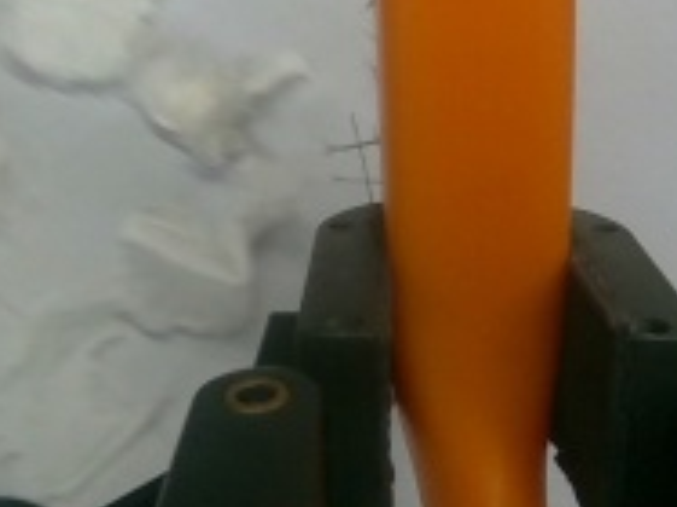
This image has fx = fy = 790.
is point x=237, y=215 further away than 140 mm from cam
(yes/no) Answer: Yes.
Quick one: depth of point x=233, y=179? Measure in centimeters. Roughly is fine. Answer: 24 cm.
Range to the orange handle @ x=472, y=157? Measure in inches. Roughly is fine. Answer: 3 in.
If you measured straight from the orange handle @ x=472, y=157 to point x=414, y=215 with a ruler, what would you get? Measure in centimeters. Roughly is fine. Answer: 1 cm.
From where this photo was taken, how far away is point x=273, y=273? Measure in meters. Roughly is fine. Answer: 0.22 m.
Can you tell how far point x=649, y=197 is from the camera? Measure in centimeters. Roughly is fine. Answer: 23 cm.
